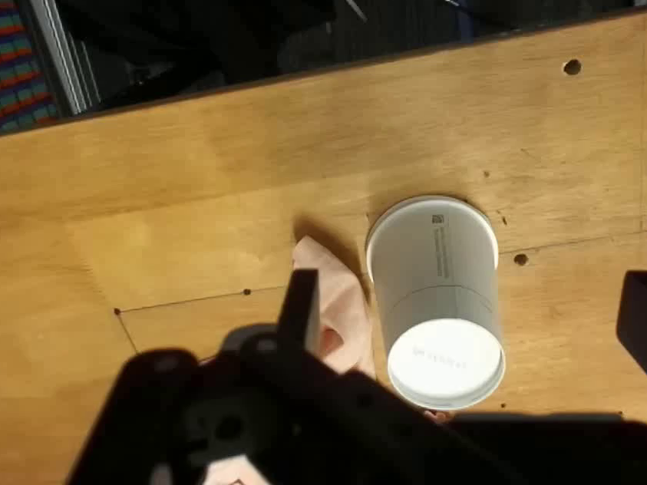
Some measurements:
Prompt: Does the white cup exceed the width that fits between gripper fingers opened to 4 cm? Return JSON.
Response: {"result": true}

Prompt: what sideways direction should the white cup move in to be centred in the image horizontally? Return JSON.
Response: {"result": "left"}

